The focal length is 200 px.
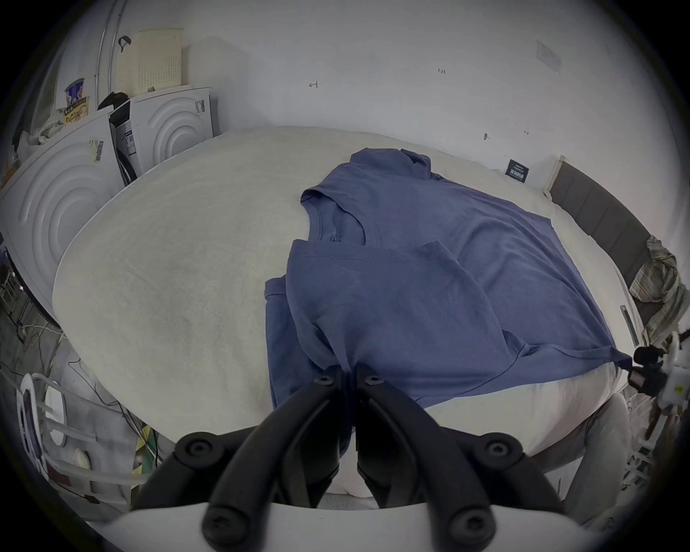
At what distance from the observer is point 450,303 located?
16.9cm

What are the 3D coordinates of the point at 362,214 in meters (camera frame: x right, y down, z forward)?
(0.024, -0.085, 0.271)

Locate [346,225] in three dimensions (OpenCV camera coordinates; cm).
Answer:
(0.1, -6.4, 25.3)

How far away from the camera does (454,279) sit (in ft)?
0.615

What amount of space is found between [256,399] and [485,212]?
44.9 cm

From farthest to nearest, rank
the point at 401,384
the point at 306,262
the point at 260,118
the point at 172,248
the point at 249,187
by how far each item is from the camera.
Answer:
the point at 260,118, the point at 249,187, the point at 172,248, the point at 306,262, the point at 401,384

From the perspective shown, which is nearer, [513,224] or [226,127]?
[513,224]

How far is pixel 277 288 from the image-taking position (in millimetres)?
172

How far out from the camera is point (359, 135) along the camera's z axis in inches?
29.61

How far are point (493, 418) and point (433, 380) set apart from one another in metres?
0.081

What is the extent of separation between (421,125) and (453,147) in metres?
0.226

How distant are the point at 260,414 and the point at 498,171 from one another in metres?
1.379

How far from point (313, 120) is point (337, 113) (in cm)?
14.1

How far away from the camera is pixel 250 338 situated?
15.0 centimetres

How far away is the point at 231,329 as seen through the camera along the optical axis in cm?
15.2

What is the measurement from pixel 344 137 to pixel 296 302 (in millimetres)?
766

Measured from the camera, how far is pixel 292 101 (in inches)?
32.80

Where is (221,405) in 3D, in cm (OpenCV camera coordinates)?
(-9.0, 9.4, 11.2)

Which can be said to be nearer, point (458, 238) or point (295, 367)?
point (295, 367)

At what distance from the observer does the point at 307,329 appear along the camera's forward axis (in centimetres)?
14.0

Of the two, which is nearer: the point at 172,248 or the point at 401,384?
the point at 401,384

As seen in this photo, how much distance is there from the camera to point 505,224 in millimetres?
305

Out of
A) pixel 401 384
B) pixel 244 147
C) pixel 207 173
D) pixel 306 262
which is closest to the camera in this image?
pixel 401 384
